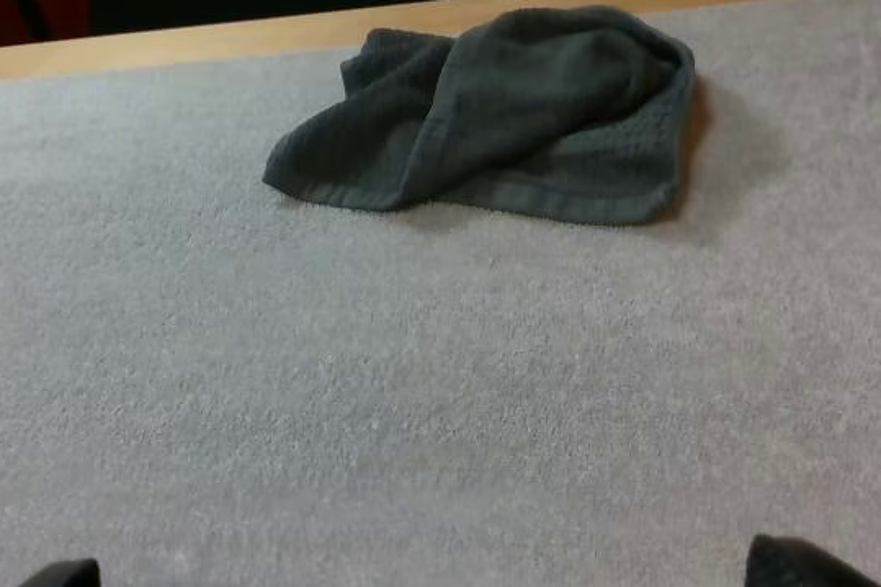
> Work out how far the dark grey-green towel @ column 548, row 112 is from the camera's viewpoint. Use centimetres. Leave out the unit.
55.5
